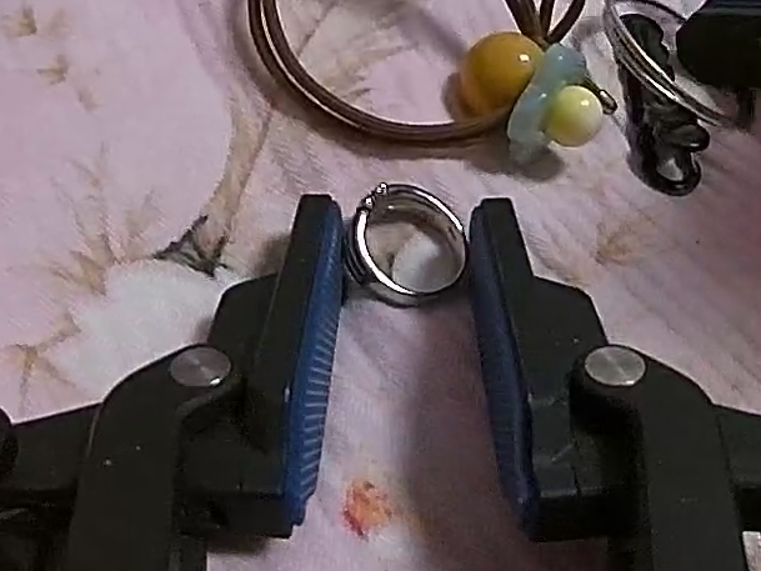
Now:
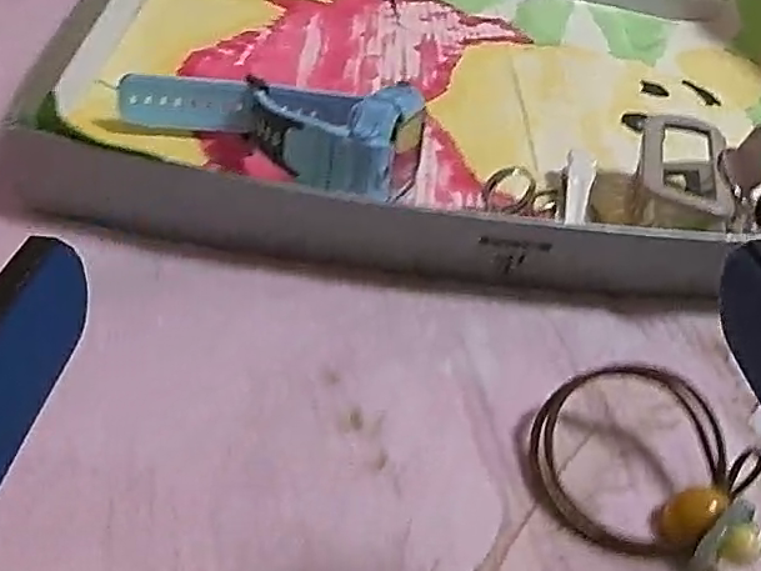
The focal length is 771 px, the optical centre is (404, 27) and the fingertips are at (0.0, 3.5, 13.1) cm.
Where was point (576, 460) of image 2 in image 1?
[325, 25]
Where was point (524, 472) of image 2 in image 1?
[251, 54]
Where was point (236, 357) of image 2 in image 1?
out of view
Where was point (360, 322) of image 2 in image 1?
out of view
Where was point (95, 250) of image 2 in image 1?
out of view
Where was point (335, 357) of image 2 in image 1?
out of view
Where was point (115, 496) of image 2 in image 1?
out of view
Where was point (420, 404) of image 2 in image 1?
out of view
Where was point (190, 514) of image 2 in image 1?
out of view
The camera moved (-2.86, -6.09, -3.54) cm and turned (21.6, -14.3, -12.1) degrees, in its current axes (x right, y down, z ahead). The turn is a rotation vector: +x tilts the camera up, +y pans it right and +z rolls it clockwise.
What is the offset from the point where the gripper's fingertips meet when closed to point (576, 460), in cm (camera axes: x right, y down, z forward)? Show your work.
Same point in image 1: (325, 25)
Lens distortion: too large to triangulate
Depth by eye ≈ 17.7 cm
Right of the camera ≈ 4.5 cm
Down from the camera ≈ 11.5 cm
From the fingertips = (right, down, depth) - fingertips = (4.5, 11.5, 17.7) - (0.0, 3.5, 13.1) = (4.5, 8.0, 4.6) cm
Would the fingertips close on that exact spot? no
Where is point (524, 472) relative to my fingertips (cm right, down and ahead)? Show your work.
Same point in image 1: (251, 54)
Lens distortion: too large to triangulate
Depth by eye ≈ 17.1 cm
Right of the camera ≈ 3.0 cm
Down from the camera ≈ 11.3 cm
From the fingertips = (right, down, depth) - fingertips = (3.0, 11.3, 17.1) - (0.0, 3.5, 13.1) = (3.0, 7.8, 4.0) cm
Would the fingertips close on that exact spot? no
